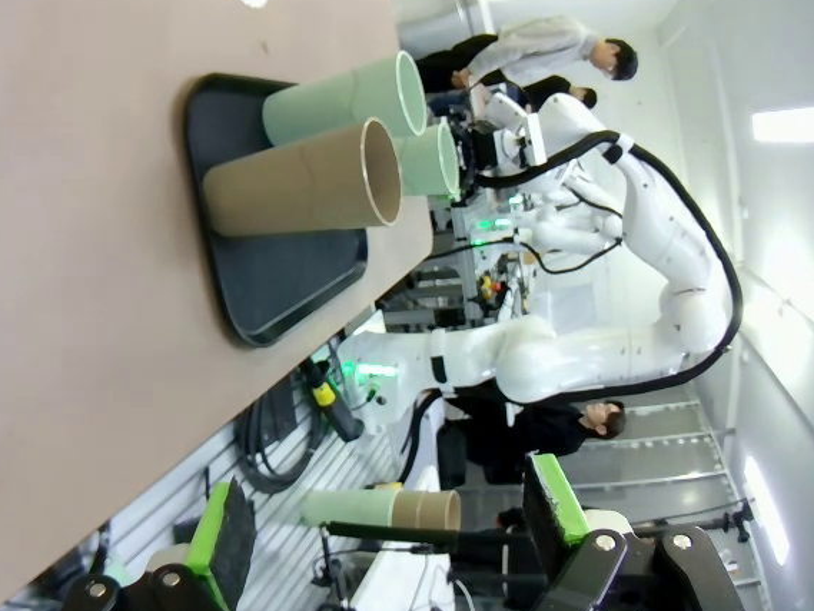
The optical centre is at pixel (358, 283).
Input: Can you work out the 3D position of the tan cup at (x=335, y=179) relative to the camera? Please use x right, y down, z forward and give the numbers in inches.
Output: (-0.7, -3.0, 14.7)
